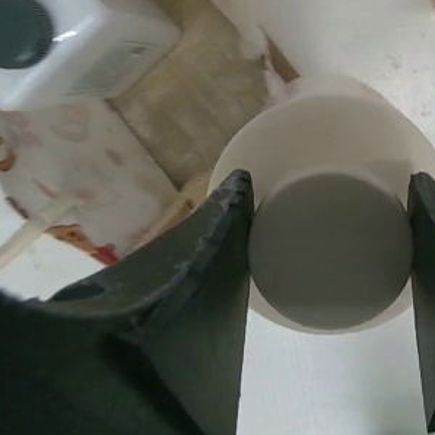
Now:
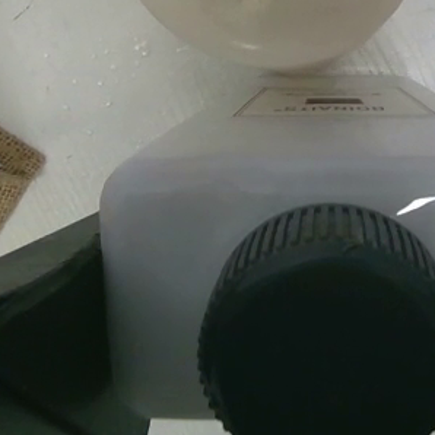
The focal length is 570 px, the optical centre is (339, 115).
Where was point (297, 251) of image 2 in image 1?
on the gripper
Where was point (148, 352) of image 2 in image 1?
on the gripper
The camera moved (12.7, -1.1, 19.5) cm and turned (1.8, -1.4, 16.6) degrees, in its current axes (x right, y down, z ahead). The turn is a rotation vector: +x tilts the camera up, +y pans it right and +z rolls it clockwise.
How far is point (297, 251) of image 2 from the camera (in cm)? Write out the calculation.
Match in image 1: it moves with the camera, so can't triangulate
Estimated depth ≈ 7.2 cm
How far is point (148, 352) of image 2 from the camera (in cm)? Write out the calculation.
Match in image 1: it moves with the camera, so can't triangulate
Estimated depth ≈ 3.2 cm
